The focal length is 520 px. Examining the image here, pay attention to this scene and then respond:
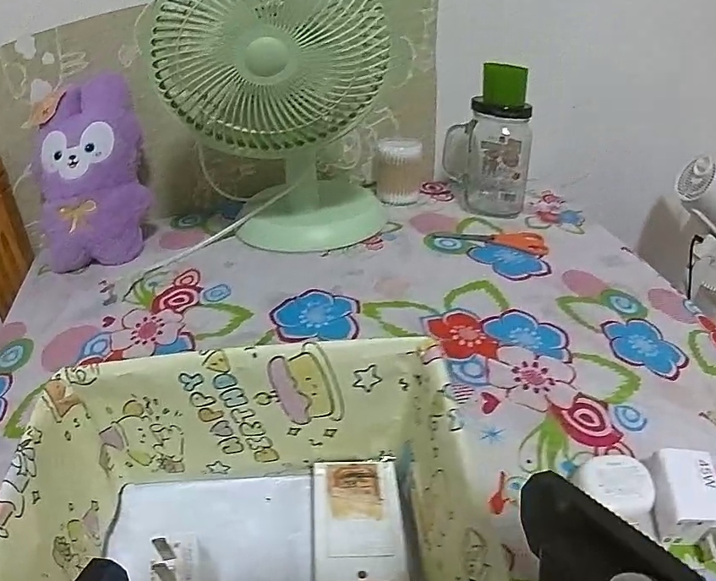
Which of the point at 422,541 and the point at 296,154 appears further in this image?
the point at 296,154

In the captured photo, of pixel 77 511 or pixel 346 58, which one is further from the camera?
pixel 346 58

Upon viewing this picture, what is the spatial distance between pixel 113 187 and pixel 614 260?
55.5 cm

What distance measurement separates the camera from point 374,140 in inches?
26.93

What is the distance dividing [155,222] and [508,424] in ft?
1.671

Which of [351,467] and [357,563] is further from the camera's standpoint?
[351,467]

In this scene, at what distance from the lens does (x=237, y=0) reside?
1.231 feet

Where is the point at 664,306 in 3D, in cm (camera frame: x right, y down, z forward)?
(31.0, 0.0, 46.7)

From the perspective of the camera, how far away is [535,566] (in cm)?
23.8

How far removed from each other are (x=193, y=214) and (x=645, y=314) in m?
0.535

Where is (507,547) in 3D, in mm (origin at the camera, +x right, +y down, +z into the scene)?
(84, 135, 249)

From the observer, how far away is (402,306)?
0.450 m

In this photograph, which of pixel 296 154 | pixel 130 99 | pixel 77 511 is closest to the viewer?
pixel 77 511

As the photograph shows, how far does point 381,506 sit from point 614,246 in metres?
0.475

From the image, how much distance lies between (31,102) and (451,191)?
55.3 cm

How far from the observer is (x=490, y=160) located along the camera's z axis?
58.9 cm

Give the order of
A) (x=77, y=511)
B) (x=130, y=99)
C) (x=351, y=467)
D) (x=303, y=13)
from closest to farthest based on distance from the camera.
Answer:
(x=77, y=511)
(x=351, y=467)
(x=303, y=13)
(x=130, y=99)

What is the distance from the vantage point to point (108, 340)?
42.0cm

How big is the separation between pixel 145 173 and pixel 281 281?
0.274m

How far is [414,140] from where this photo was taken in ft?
2.110

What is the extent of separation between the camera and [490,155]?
23.08 inches

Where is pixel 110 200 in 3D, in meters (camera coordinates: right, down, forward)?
(-0.263, -0.110, 0.518)

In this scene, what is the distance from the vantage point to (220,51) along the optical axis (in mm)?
393
